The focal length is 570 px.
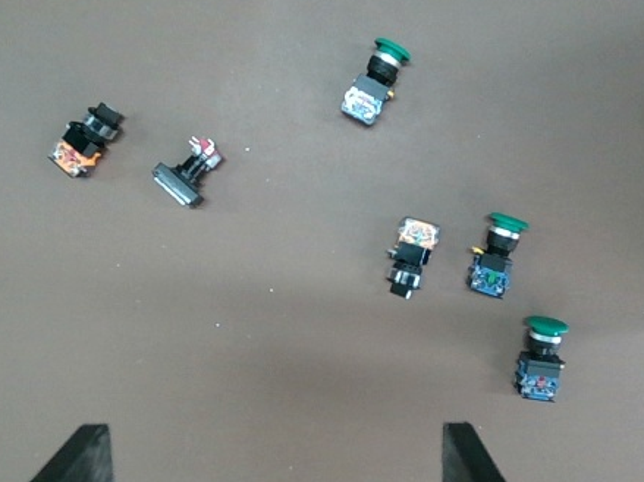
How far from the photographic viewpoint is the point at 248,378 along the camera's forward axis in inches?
23.38

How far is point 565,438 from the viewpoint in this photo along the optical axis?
0.58 meters

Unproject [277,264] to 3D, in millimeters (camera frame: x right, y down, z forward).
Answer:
(-45, 24, 582)

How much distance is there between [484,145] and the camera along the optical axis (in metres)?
0.56

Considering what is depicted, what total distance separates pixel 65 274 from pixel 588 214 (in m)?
0.54

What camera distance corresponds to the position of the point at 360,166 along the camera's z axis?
570 mm

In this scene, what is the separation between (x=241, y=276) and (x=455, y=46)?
31.4cm

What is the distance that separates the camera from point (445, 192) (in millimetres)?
568

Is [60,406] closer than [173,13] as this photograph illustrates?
No

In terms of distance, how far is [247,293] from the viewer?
0.59 metres

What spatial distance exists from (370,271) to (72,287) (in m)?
0.31

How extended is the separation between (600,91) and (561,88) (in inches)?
1.51

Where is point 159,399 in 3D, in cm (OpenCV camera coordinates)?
(-17.3, 16.8, 60.1)

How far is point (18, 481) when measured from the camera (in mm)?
616

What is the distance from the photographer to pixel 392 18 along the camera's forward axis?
0.56 meters

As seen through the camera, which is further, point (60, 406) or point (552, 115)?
point (60, 406)

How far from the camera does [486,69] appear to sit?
1.827 feet

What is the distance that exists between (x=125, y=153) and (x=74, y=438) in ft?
1.58

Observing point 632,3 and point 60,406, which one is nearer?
point 632,3

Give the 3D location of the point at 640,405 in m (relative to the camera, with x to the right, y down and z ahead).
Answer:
(0.323, 0.167, 0.577)

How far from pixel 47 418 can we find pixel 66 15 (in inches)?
16.79
